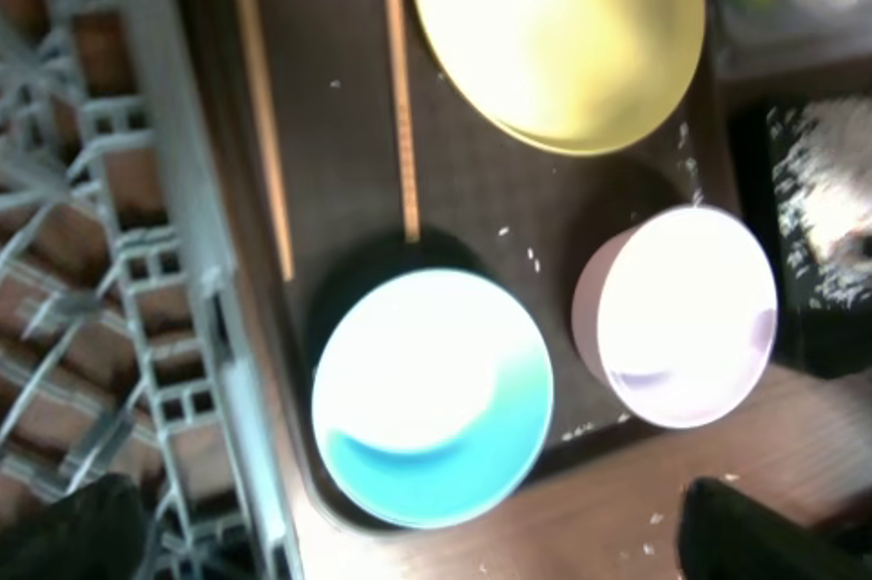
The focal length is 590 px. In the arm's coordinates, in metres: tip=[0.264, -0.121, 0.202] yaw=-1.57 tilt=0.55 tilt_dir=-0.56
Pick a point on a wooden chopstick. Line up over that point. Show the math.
Wooden chopstick: at (283, 222)
Spot straight below the gripper: (272, 370)
Error right in the picture ≈ 0.005 m
Error up in the picture ≈ 0.075 m
Picture right, in the arm's axes = (cos(yaw), sin(yaw)) = (cos(-1.57), sin(-1.57)) = (0.001, -1.000)
Picture up, in the arm's axes = (-sin(yaw), cos(yaw)) = (1.000, 0.001)
Move = error right * picture right + error up * picture up = 0.005 * (0.001, -1.000) + 0.075 * (1.000, 0.001) = (0.075, -0.005) m
Goal = tip + move = (0.264, -0.121) + (0.075, -0.005) = (0.339, -0.126) m
Length of the move = sqrt(0.075^2 + (-0.005)^2) = 0.075 m
Lined up before the move (within 0.02 m)? 0.075 >= 0.02, so no
